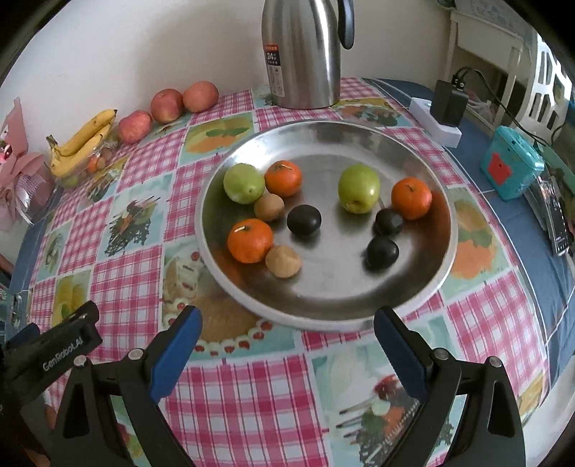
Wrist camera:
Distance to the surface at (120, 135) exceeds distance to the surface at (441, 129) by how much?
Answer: Approximately 8.8 cm
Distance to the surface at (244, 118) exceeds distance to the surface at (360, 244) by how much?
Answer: Approximately 12.7 cm
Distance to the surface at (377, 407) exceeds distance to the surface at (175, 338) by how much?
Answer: Approximately 3.8 cm
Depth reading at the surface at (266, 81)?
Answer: Approximately 38.5 cm
